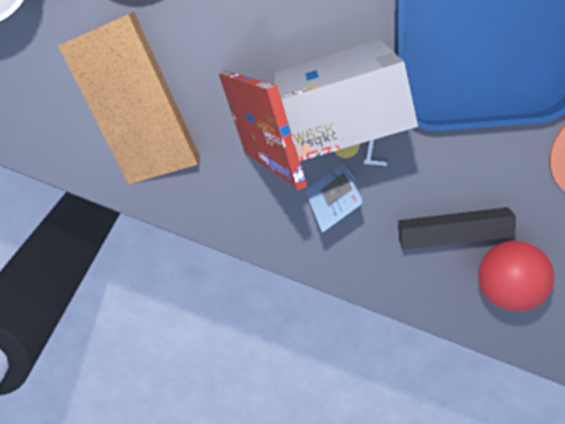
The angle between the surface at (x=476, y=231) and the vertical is 90°.
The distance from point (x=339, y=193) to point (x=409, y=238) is 0.080 meters.
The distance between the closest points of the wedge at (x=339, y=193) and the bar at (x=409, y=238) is 0.057 meters.
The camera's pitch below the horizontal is 68°.
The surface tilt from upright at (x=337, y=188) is 17°.
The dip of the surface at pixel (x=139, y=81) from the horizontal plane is 18°.
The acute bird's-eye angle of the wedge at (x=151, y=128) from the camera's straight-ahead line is 20°.
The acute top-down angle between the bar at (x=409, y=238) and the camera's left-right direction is 7°.
